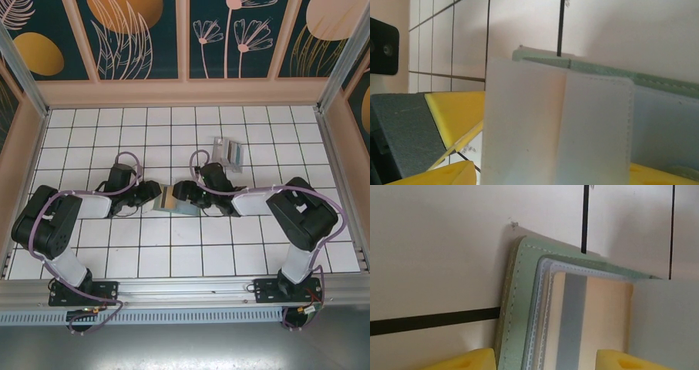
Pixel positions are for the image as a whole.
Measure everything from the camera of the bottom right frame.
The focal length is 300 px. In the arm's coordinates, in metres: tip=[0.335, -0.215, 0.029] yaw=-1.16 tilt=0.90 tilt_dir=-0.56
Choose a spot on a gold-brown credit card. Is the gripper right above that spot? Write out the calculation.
Gold-brown credit card: pixel (569, 358)
Spot straight below the gripper: (509, 350)
Error right in the image ≈ 0.031 m
Error up in the image ≈ -0.010 m
Image right, in the arm's axes = (cos(yaw), sin(yaw)) = (cos(-1.16), sin(-1.16)) = (0.399, -0.917)
Image up, in the arm's axes = (-sin(yaw), cos(yaw)) = (0.917, 0.399)
Move = error right × image right + error up × image up = 0.031 × (0.399, -0.917) + (-0.010) × (0.917, 0.399) = (0.003, -0.032) m
Goal = tip + move = (0.335, -0.215) + (0.003, -0.032) = (0.338, -0.247) m
Distance to move = √(0.003² + (-0.032)²) = 0.032 m
Lined up (within 0.02 m)? 0.032 ≥ 0.02, so no
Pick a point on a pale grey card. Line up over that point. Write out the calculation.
Pale grey card: pixel (697, 335)
Spot straight below the gripper: (509, 350)
Error right in the image ≈ 0.068 m
Error up in the image ≈ -0.001 m
Image right, in the arm's axes = (cos(yaw), sin(yaw)) = (cos(-1.16), sin(-1.16)) = (0.399, -0.917)
Image up, in the arm's axes = (-sin(yaw), cos(yaw)) = (0.917, 0.399)
Move = error right × image right + error up × image up = 0.068 × (0.399, -0.917) + (-0.001) × (0.917, 0.399) = (0.026, -0.063) m
Goal = tip + move = (0.335, -0.215) + (0.026, -0.063) = (0.361, -0.278) m
Distance to move = √(0.026² + (-0.063)²) = 0.068 m
Already lined up (within 0.02 m)? 0.068 ≥ 0.02, so no
